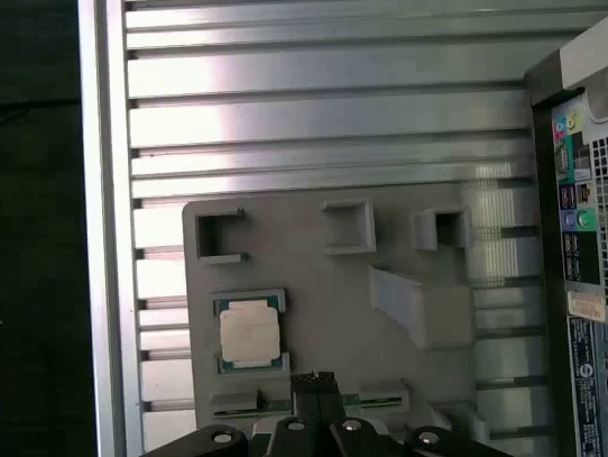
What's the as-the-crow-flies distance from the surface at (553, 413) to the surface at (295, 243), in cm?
24.1 centimetres

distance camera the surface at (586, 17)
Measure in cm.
38.4 centimetres

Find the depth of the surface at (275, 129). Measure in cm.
37.1 centimetres

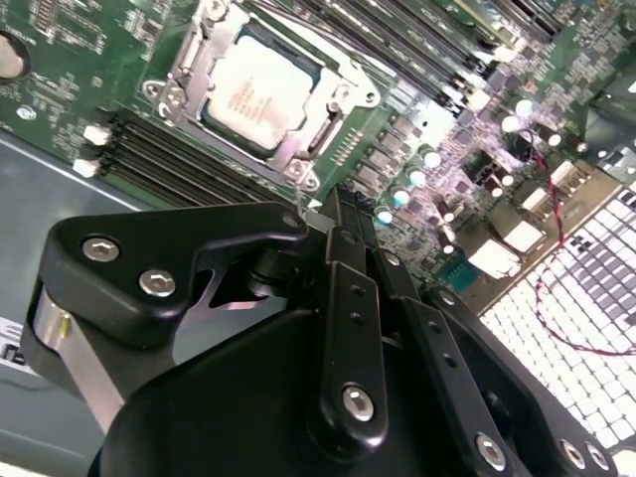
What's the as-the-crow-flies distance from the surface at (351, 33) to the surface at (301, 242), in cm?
12.0 centimetres

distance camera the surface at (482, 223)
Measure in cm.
22.4 centimetres

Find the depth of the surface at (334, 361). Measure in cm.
6.8 centimetres

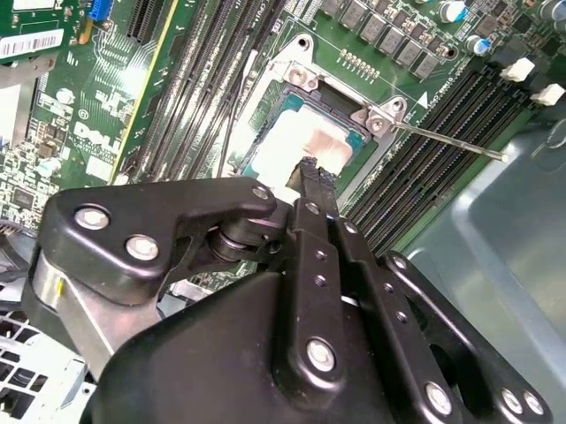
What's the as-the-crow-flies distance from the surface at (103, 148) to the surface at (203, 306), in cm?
16.0 centimetres

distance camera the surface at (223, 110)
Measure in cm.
17.9 centimetres

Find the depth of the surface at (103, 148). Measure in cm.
19.4 centimetres

